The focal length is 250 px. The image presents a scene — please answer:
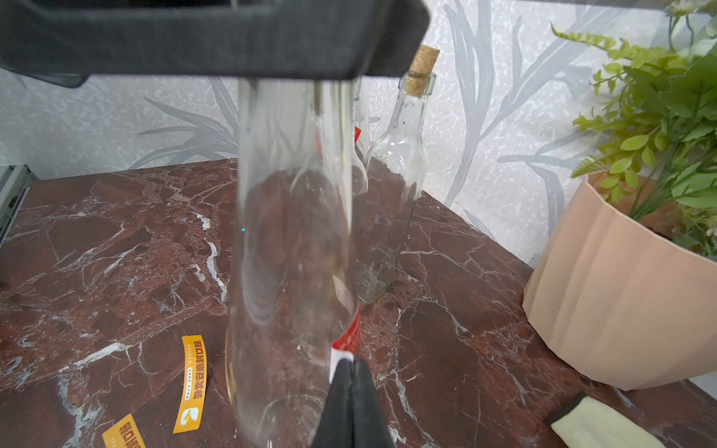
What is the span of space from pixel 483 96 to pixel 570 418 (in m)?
0.48

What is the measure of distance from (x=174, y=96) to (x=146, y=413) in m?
0.56

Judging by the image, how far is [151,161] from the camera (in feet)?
1.89

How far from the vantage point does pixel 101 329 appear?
272 millimetres

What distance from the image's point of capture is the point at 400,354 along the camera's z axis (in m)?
0.30

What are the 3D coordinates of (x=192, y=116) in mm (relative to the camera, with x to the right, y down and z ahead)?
(-361, -233, 575)

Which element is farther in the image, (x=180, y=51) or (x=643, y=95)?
(x=643, y=95)

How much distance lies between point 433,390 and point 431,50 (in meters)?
0.31

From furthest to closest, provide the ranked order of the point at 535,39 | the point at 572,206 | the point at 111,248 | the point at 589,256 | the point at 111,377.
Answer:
1. the point at 535,39
2. the point at 111,248
3. the point at 572,206
4. the point at 589,256
5. the point at 111,377

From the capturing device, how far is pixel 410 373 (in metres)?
0.28

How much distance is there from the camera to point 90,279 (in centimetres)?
31.3

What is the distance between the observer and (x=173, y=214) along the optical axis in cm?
42.5

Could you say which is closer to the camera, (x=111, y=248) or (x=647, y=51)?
(x=647, y=51)

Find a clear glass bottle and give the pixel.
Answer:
(291,233)

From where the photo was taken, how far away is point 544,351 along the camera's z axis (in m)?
0.33

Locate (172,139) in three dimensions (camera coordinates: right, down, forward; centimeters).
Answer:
(-40.7, -18.5, 57.7)

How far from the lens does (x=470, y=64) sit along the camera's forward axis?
0.49 metres

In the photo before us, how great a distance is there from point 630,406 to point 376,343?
11.68 inches
